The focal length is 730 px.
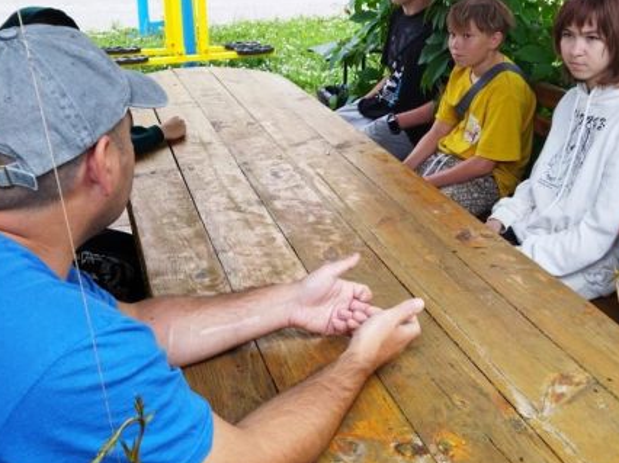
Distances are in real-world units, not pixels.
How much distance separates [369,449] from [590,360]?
452 mm

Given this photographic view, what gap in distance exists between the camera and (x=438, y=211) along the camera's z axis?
195 cm

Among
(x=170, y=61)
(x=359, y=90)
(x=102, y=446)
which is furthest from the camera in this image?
(x=170, y=61)

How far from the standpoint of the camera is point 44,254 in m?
1.11

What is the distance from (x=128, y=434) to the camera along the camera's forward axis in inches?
36.3

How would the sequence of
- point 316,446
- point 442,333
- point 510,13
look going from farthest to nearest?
point 510,13, point 442,333, point 316,446

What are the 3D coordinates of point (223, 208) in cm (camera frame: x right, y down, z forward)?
(-24, -7, 206)

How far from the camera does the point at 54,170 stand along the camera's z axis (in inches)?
40.8

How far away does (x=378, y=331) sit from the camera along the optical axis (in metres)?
1.28

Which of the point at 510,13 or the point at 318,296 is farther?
the point at 510,13

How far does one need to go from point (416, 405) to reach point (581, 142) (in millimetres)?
1284

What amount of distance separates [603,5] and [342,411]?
4.93 ft

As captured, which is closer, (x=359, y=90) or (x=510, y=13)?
(x=510, y=13)

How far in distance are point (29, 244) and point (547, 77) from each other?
7.16ft

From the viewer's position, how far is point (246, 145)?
2.59 metres

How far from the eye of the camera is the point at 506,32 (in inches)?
105

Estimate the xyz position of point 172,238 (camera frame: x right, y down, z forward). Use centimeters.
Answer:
(-35, 2, 190)

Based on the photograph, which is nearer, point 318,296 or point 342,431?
point 342,431

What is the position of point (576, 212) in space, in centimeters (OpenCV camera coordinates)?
(78, -6, 212)

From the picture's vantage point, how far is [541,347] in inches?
52.6

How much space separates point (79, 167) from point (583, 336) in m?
0.94

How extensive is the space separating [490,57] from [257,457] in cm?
205

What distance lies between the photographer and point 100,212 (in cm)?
114
